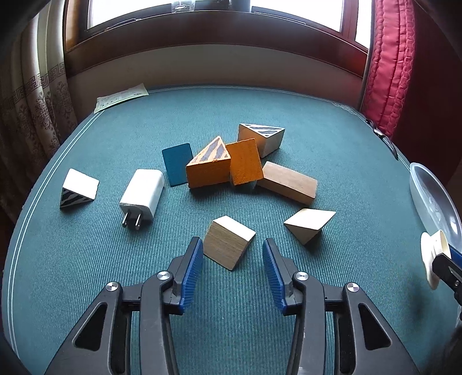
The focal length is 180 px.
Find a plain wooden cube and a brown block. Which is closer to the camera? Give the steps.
Plain wooden cube: pixel (228, 242), depth ≈ 12.1 cm
Brown block: pixel (287, 182), depth ≈ 16.7 cm
Depths: 12.1 < 16.7
Closer: plain wooden cube
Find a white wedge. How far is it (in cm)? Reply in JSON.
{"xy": [79, 189], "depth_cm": 13.9}
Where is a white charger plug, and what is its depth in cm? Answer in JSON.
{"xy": [141, 195], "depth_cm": 13.6}
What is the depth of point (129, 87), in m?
0.40
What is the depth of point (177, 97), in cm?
33.4
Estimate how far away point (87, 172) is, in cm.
17.6
